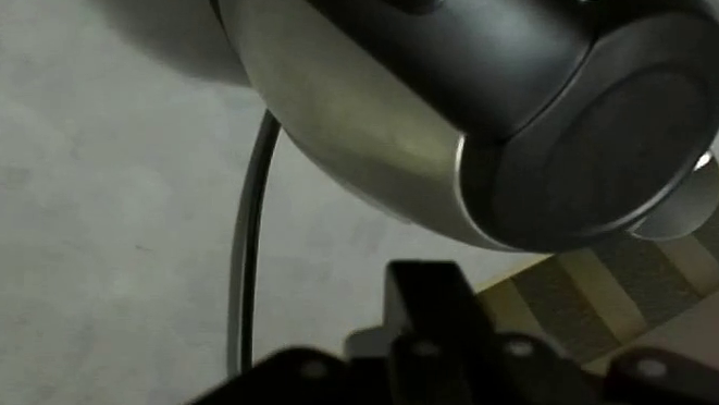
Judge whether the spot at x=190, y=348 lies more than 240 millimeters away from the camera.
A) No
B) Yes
B
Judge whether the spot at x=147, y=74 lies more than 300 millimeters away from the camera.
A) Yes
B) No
A
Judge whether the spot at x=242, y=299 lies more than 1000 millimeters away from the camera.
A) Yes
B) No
B
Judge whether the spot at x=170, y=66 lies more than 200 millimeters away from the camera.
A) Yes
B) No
A
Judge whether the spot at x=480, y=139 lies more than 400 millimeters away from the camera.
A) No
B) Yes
A
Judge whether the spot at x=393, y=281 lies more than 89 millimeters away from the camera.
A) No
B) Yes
B
